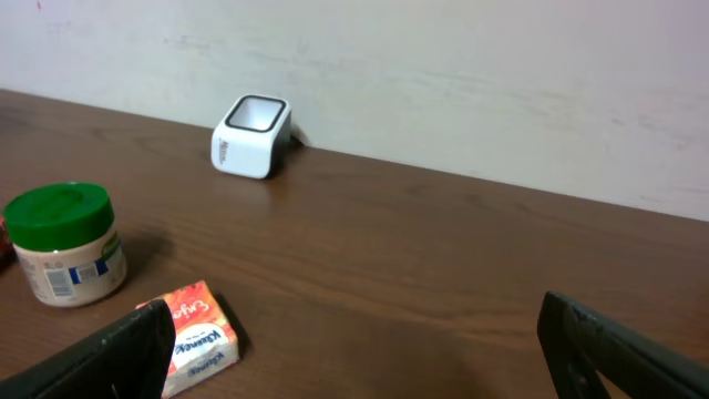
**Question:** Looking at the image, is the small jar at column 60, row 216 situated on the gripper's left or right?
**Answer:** Left.

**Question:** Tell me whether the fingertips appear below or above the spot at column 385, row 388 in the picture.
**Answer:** Above.

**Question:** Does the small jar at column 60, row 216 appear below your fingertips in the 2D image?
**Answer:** No.

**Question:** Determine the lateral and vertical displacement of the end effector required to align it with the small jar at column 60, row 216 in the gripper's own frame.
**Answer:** Left: 0.210 meters / down: 0.047 meters.

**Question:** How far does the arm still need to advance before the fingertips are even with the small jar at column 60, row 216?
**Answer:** 0.154 meters.

